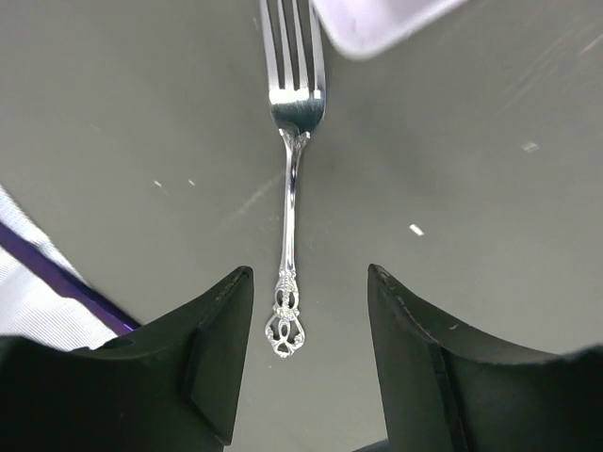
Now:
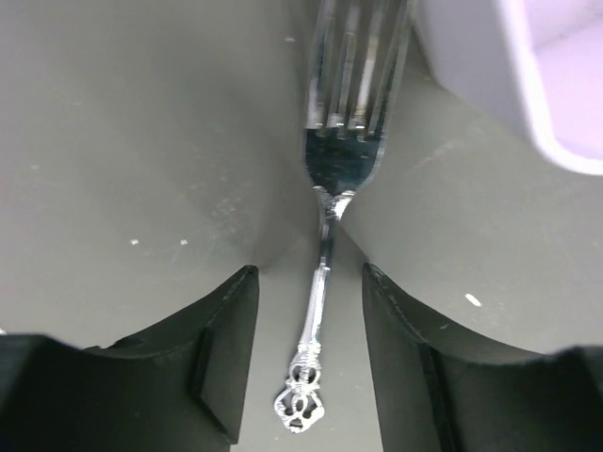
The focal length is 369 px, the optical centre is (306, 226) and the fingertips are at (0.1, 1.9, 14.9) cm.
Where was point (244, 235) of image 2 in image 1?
[234, 174]
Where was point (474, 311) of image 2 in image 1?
[419, 240]
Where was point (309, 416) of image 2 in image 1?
[293, 341]
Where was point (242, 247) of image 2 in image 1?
[233, 183]
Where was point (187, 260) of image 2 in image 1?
[194, 198]
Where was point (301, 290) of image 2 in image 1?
[277, 217]
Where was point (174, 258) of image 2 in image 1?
[185, 198]
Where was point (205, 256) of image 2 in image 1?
[207, 194]
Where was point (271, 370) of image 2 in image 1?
[260, 295]
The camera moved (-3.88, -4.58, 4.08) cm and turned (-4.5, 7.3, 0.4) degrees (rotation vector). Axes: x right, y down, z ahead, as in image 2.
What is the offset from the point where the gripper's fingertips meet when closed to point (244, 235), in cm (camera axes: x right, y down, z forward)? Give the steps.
Match in image 1: (234, 174)
Lens distortion: small
Corrected for the turn = (234, 174) rotated by (4.5, -7.3, -0.4) degrees = (182, 142)
Parallax in y = 142 - 235 = -93 px
Pixels from centre = 142 - 226 = -84 px
Depth = (focal length · move down - pixels from centre · move ahead) / parallax = (369 · (-4.58) - (-84) · 4.08) / (-93) = (-1690.02 - (-342.72)) / (-93) = -1347.3 / (-93) = 14.5 cm
Right of the camera = (x - centre x) · depth / focal length = (244 - 306) · 14.5 / 369 = -2.4 cm
Down from the camera = (y - centre y) · depth / focal length = (235 - 226) · 14.5 / 369 = 0.4 cm
From the fingertips = (right, down, depth) - fingertips = (-2.4, 0.4, 14.5) - (0.1, 1.9, 14.9) = (-2.5, -1.5, -0.4) cm
Would closing now pinch that exact spot? maybe
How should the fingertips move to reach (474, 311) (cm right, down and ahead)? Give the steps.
Match in image 1: (419, 240)
Lens distortion: small
Corrected for the turn = (419, 240) rotated by (4.5, -7.3, -0.4) degrees = (369, 210)
Parallax in x = 369 - 474 = -105 px
Pixels from centre = 369 - 306 = 63 px
Depth = (focal length · move right - pixels from centre · move ahead) / parallax = (369 · (-3.88) - 63 · 4.08) / (-105) = (-1431.72 - 257.04) / (-105) = -1688.76 / (-105) = 16.1 cm
Right of the camera = (x - centre x) · depth / focal length = (474 - 306) · 16.1 / 369 = 7.3 cm
Down from the camera = (y - centre y) · depth / focal length = (311 - 226) · 16.1 / 369 = 3.7 cm
From the fingertips = (right, down, depth) - fingertips = (7.3, 3.7, 16.1) - (0.1, 1.9, 14.9) = (7.2, 1.8, 1.2) cm
Would closing now pinch that exact spot? no
